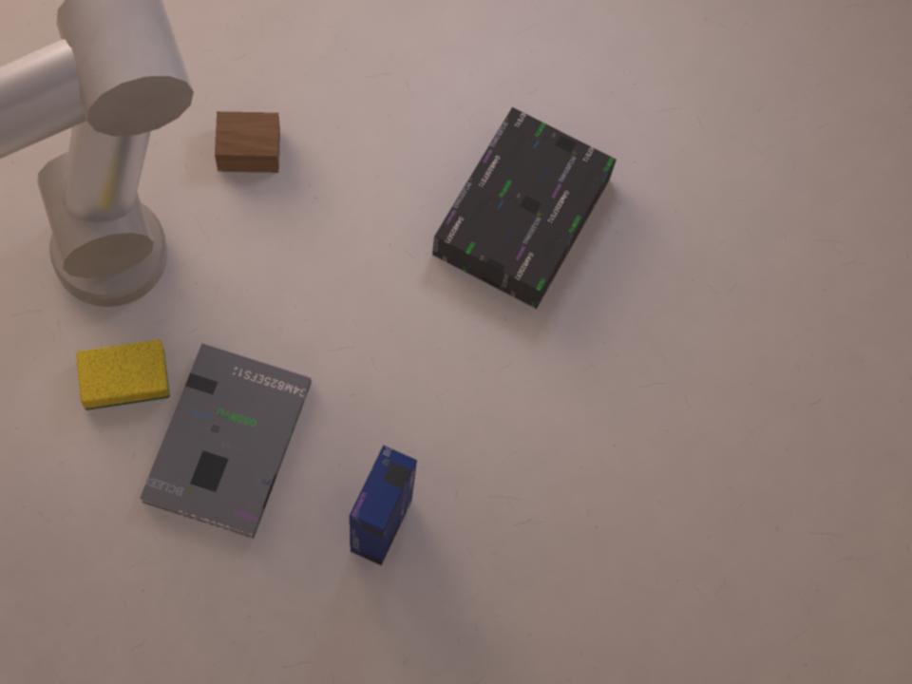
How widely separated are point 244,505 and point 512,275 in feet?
1.41

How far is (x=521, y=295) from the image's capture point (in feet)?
6.43

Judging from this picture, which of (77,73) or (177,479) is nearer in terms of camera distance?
(77,73)

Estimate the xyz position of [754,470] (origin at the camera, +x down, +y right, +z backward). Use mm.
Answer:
(158, 367, -1916)

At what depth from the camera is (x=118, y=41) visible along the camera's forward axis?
4.965 feet

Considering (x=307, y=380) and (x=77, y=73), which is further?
(x=307, y=380)

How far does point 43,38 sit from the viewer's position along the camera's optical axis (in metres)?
2.07

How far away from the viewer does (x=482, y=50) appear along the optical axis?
82.68 inches

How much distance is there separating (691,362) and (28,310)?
32.63 inches

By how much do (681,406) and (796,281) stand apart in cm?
23.3

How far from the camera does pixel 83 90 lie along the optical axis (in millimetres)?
1526

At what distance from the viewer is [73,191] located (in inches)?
68.77

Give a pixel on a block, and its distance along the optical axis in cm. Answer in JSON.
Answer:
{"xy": [247, 142], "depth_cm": 197.9}

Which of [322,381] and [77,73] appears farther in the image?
[322,381]

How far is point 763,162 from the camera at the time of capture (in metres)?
2.07

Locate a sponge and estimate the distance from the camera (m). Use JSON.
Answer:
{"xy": [123, 374], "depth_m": 1.880}

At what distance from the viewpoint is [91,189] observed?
172.2 centimetres

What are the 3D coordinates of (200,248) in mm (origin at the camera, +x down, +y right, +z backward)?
(-119, -323, -1976)

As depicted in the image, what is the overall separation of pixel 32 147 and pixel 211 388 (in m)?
0.41
